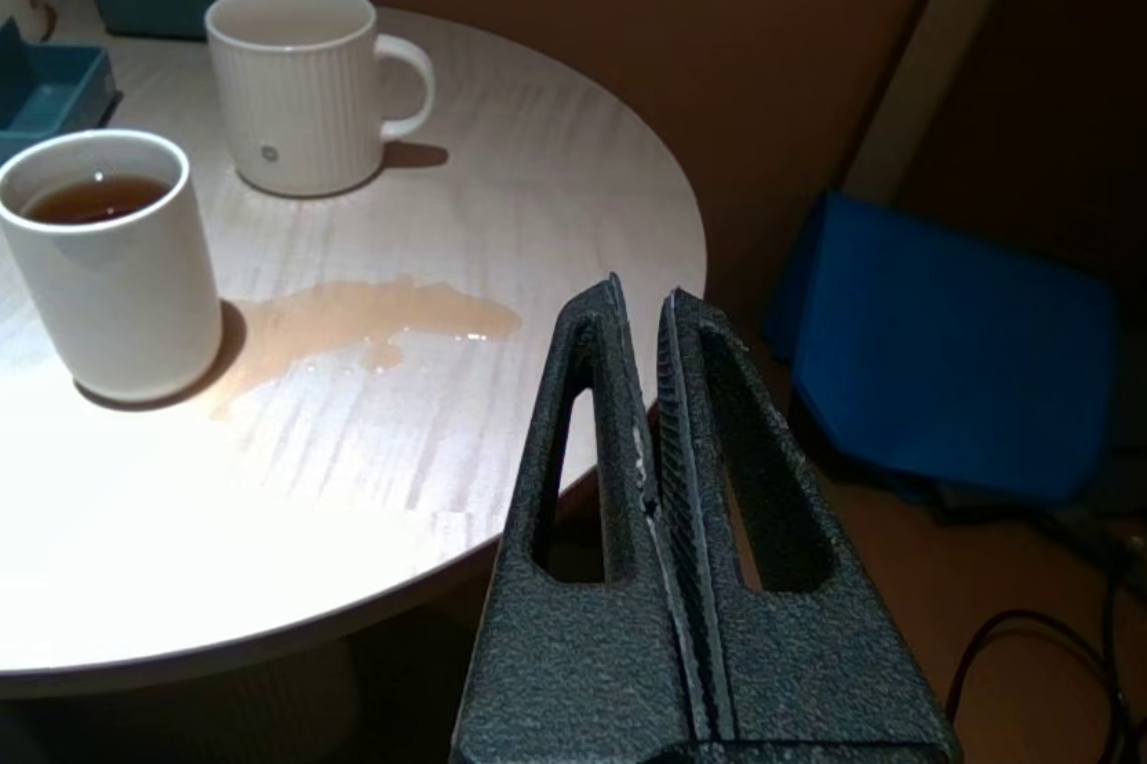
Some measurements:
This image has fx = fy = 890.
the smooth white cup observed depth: 34cm.
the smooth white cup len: 12cm.
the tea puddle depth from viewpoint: 45cm.
